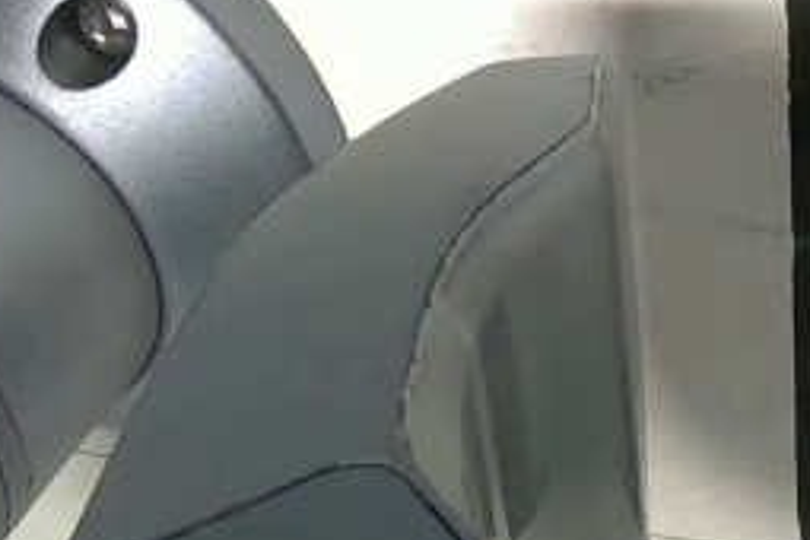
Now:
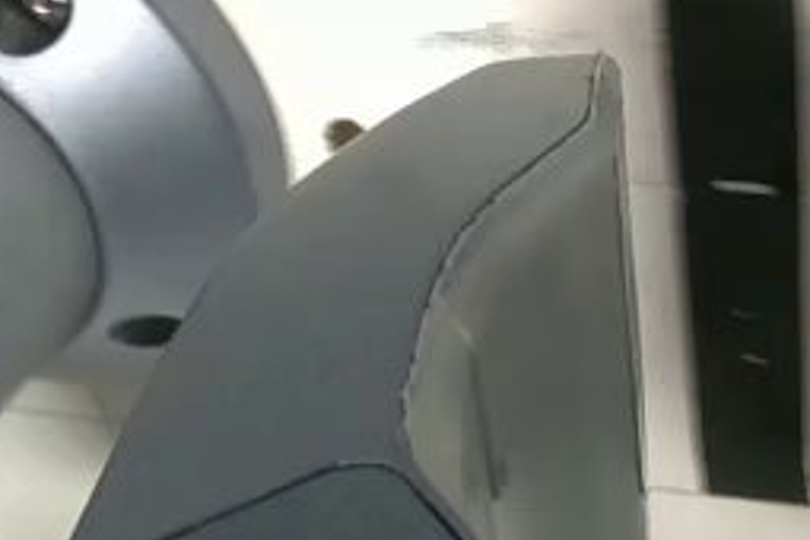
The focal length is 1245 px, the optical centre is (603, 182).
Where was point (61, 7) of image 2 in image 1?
[123, 36]
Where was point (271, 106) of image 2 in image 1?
[347, 141]
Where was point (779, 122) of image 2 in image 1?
out of view
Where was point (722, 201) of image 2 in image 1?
out of view
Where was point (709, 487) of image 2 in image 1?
out of view
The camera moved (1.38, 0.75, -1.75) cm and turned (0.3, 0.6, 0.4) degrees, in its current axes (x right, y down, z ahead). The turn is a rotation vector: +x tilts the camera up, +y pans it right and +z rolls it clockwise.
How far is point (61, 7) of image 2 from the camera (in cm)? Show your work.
Same point in image 1: (123, 36)
Lens distortion: small
Without the rotation = (123, 36) rotated by (-0.3, -0.6, -0.4) degrees = (107, 45)
Parallax in x = 107 - 61 = 46 px
Pixels from centre = 107 - 603 = -496 px
Depth = (focal length * move right - pixels from centre * move ahead) / parallax = (1245 * 1.38 - (-496) * (-1.75)) / 46 = (1718.1 - 868) / 46 = 850.1 / 46 = 18.5 cm
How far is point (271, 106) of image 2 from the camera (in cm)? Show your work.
Same point in image 1: (347, 141)
Lens distortion: small
Without the rotation = (347, 141) rotated by (-0.3, -0.6, -0.4) degrees = (333, 149)
Parallax in x = 333 - 271 = 62 px
Pixels from centre = 333 - 603 = -270 px
Depth = (focal length * move right - pixels from centre * move ahead) / parallax = (1245 * 1.38 - (-270) * (-1.75)) / 62 = (1718.1 - 472.5) / 62 = 1245.6 / 62 = 20.1 cm
